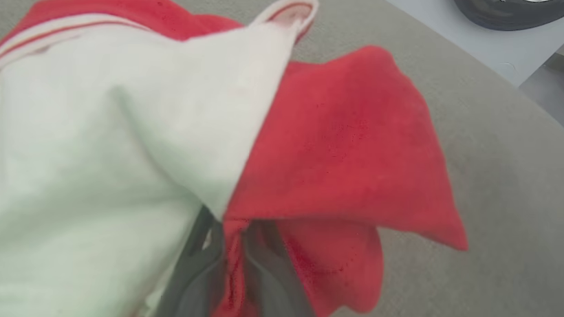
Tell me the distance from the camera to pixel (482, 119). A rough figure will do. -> 349 mm
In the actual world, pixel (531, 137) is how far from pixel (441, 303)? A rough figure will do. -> 263 mm
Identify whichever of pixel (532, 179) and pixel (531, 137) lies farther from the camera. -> pixel (531, 137)
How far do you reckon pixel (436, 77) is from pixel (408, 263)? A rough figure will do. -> 247 mm
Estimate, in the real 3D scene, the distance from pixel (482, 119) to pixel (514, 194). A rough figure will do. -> 92 mm
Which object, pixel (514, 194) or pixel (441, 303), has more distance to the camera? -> pixel (514, 194)
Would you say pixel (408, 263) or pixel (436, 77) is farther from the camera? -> pixel (436, 77)
